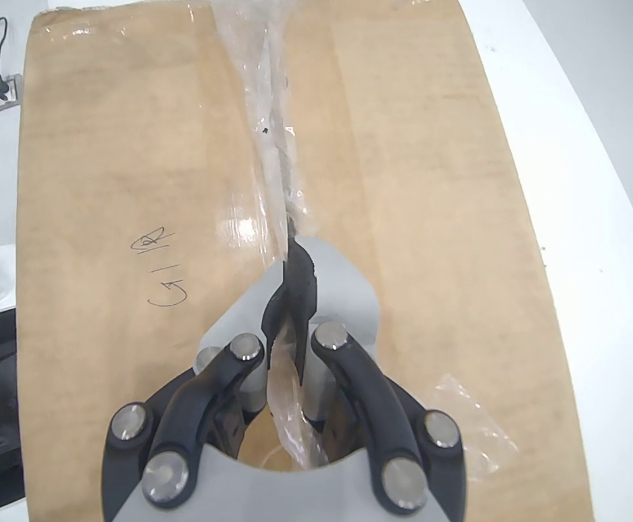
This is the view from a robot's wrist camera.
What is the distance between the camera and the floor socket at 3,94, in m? about 0.865 m
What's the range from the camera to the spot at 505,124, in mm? about 378 mm
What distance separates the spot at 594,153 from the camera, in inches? about 15.3 in
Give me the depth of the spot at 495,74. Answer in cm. about 39.0 cm
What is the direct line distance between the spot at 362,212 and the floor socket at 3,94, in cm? about 133.2 cm
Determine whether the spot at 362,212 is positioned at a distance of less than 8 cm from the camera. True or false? false
